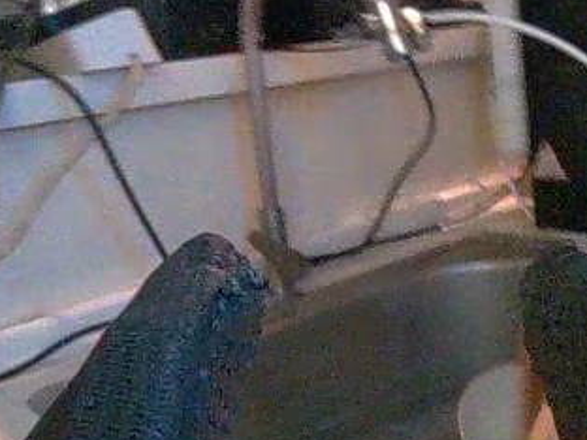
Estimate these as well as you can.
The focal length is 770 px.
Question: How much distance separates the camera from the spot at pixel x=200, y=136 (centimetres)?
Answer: Looks like 72.1 centimetres.

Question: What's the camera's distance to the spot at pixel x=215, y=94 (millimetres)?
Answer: Close to 713 millimetres.

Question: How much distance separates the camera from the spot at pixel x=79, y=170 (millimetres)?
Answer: It's 654 millimetres away.

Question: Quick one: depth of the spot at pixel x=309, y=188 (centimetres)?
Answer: 82.1 centimetres or so.

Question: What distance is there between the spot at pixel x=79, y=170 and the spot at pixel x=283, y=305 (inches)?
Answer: The distance is about 8.7 inches.

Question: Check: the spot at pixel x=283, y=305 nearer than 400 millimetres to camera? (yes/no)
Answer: No

